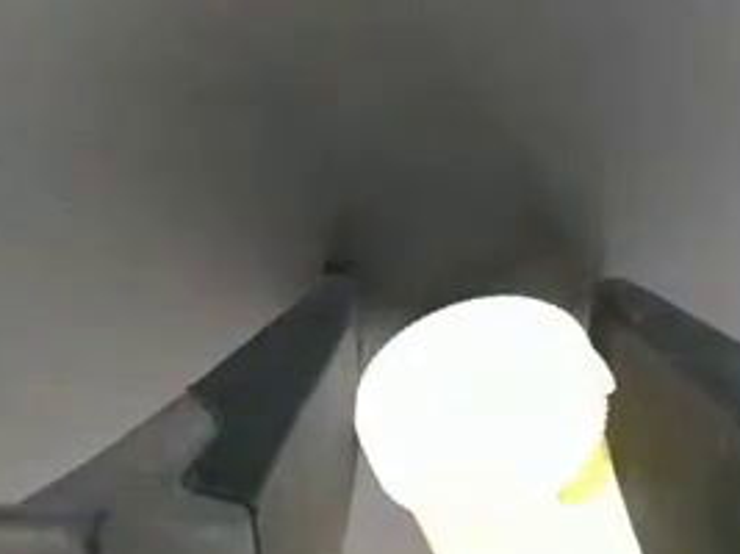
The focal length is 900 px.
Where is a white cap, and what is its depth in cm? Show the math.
Location: (483, 386)
Endpoints: (355, 410), (609, 394)
Apparent span = sqrt((609 - 355)**2 + (410 - 394)**2) = 255 px
True span ~ 2.6 cm
Distance from the camera = focal length * true span / apparent span = 900 * 2.6 / 255 = 9.2 cm
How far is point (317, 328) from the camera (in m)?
0.089
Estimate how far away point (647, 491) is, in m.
0.087
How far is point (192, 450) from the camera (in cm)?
6.5
